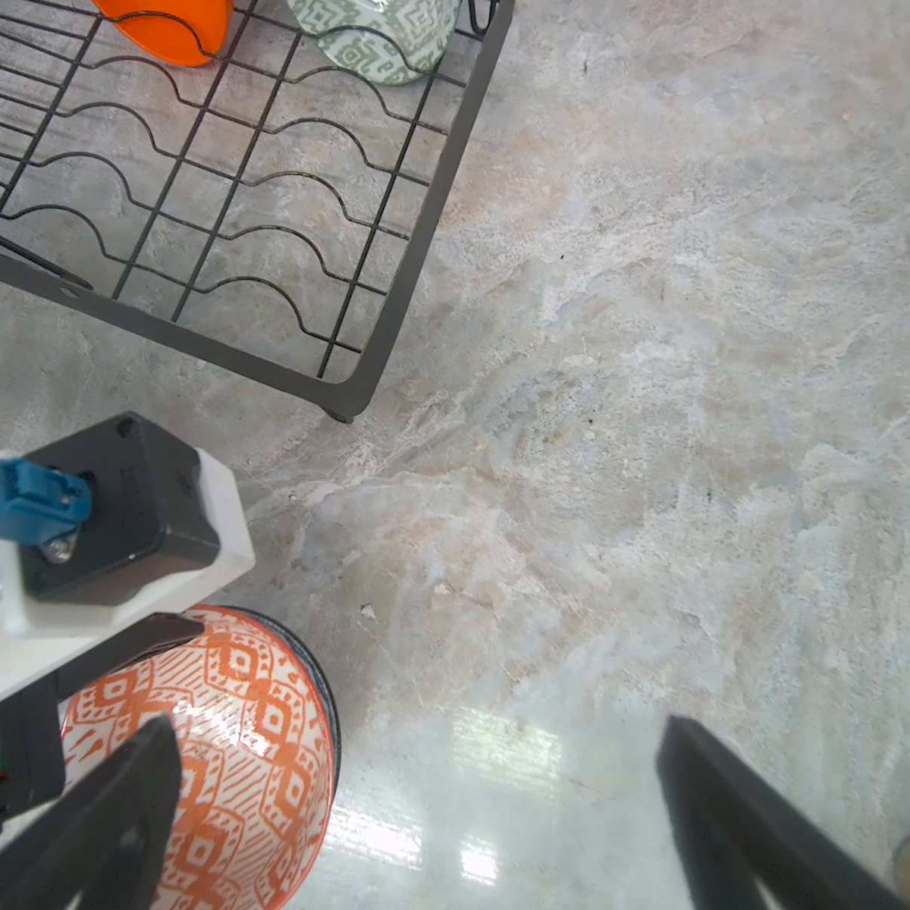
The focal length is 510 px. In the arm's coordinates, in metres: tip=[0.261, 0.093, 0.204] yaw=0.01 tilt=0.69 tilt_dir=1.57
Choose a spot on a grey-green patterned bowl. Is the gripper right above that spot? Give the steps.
Grey-green patterned bowl: pixel (422, 36)
Where the gripper would land: (415, 635)
Error right in the picture ~ 0.005 m
Error up in the picture ~ 0.344 m
Picture right, in the arm's axes = (cos(yaw), sin(yaw)) = (cos(0.01), sin(0.01)) = (1.000, 0.010)
Picture up, in the arm's axes = (-sin(yaw), cos(yaw)) = (-0.010, 1.000)
Move = error right * picture right + error up * picture up = 0.005 * (1.000, 0.010) + 0.344 * (-0.010, 1.000) = (0.002, 0.344) m
Target = tip + move = (0.261, 0.093) + (0.002, 0.344) = (0.263, 0.437) m
Distance to move = sqrt(0.002**2 + 0.344**2) = 0.344 m
Lined up (within 0.02 m)? 0.344 >= 0.02, so no
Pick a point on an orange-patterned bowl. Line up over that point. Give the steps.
Orange-patterned bowl: pixel (240, 690)
Where the gripper would land: (415, 635)
Error right in the picture ~ -0.072 m
Error up in the picture ~ -0.012 m
Picture right, in the arm's axes = (cos(yaw), sin(yaw)) = (cos(0.01), sin(0.01)) = (1.000, 0.010)
Picture up, in the arm's axes = (-sin(yaw), cos(yaw)) = (-0.010, 1.000)
Move = error right * picture right + error up * picture up = -0.072 * (1.000, 0.010) + (-0.012) * (-0.010, 1.000) = (-0.072, -0.013) m
Target = tip + move = (0.261, 0.093) + (-0.072, -0.013) = (0.189, 0.080) m
Distance to move = sqrt((-0.072)**2 + (-0.013)**2) = 0.073 m
Lined up to begin with (within 0.02 m)? 0.073 >= 0.02, so no
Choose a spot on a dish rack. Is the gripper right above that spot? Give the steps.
Dish rack: pixel (219, 203)
Where the gripper would land: (415, 635)
Error right in the picture ~ -0.124 m
Error up in the picture ~ 0.247 m
Picture right, in the arm's axes = (cos(yaw), sin(yaw)) = (cos(0.01), sin(0.01)) = (1.000, 0.010)
Picture up, in the arm's axes = (-sin(yaw), cos(yaw)) = (-0.010, 1.000)
Move = error right * picture right + error up * picture up = -0.124 * (1.000, 0.010) + 0.247 * (-0.010, 1.000) = (-0.126, 0.246) m
Target = tip + move = (0.261, 0.093) + (-0.126, 0.246) = (0.135, 0.339) m
Distance to move = sqrt((-0.126)**2 + 0.246**2) = 0.276 m
Lined up (within 0.02 m)? 0.276 >= 0.02, so no
